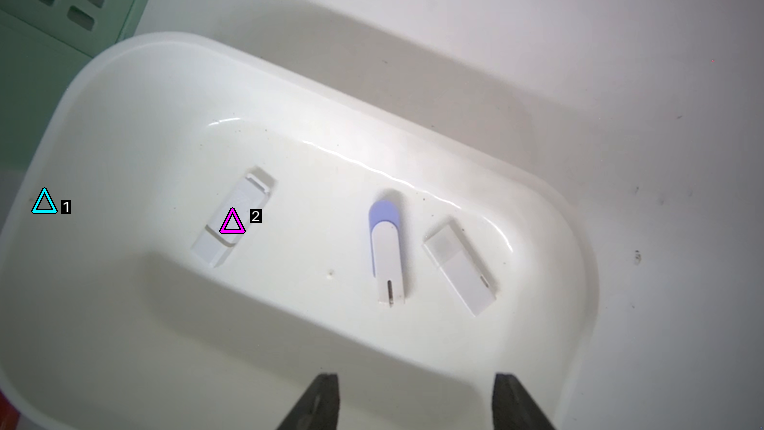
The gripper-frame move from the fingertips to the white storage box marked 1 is 17.1cm left, 2.3cm up and 7.4cm forward.
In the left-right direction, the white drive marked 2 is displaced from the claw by 10.7cm left.
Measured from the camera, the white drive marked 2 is 19.8cm away.
